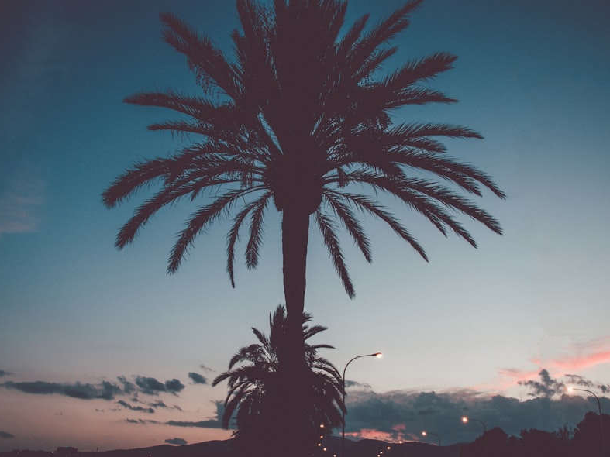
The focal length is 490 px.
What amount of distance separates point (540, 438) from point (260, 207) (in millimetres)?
71103

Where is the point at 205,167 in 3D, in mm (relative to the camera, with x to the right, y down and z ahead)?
(-2449, -1490, 12018)

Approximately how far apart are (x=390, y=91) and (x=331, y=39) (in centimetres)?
187

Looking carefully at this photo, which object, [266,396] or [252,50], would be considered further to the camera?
[266,396]

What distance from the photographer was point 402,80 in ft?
36.4

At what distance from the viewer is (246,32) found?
11281mm

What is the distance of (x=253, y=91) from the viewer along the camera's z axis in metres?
11.3

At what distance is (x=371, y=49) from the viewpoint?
38.4ft

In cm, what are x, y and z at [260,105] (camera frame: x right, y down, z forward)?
(-104, -284, 1139)

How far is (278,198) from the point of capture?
11706 millimetres

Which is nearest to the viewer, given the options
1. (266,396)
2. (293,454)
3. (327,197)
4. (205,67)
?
(293,454)

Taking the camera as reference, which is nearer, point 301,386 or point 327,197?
point 301,386

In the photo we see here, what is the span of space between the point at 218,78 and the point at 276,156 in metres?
2.26

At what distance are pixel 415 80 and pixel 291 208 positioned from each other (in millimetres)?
3996

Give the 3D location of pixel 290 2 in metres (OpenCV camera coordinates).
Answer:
(-0.33, -4.99, 10.89)

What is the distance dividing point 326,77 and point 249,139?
7.62 feet

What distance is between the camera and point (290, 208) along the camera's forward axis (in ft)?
36.9

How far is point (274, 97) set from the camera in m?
11.3

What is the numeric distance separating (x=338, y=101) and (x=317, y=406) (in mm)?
21090

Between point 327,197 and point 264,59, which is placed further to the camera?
point 327,197

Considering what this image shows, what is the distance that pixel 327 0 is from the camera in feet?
36.3

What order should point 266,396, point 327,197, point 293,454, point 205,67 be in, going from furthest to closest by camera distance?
point 266,396 > point 327,197 > point 205,67 > point 293,454

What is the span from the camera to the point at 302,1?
1084 centimetres
